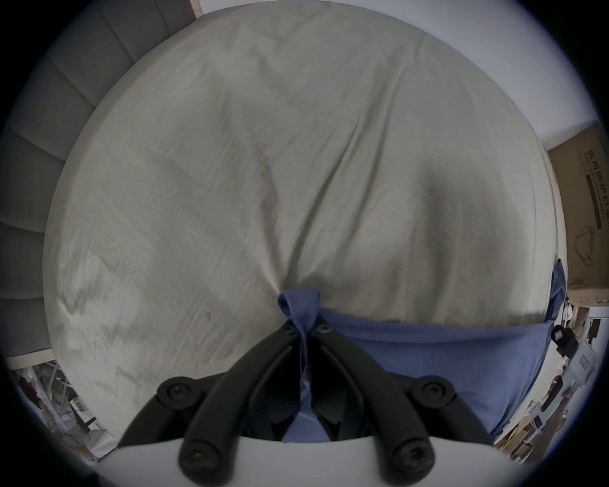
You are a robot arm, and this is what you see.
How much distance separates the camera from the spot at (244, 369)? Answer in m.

0.062

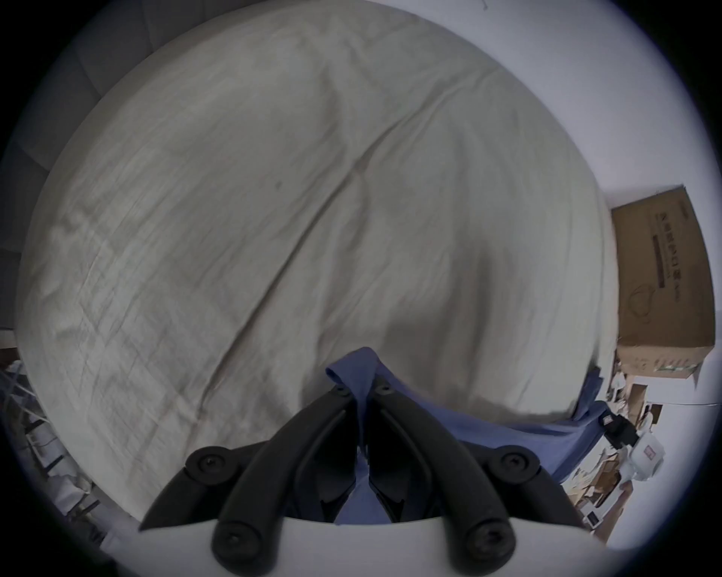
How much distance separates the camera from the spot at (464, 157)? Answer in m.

0.185

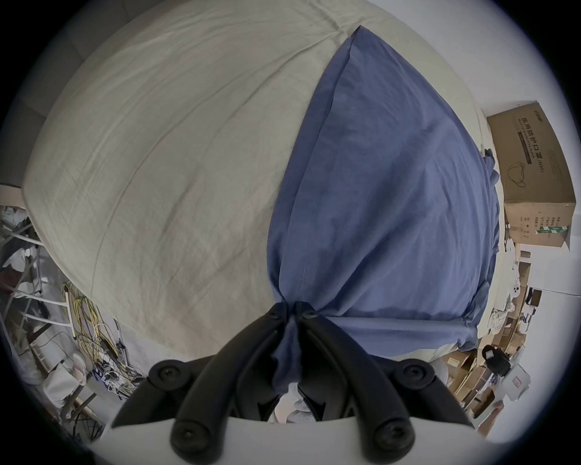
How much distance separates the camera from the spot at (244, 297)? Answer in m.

0.126

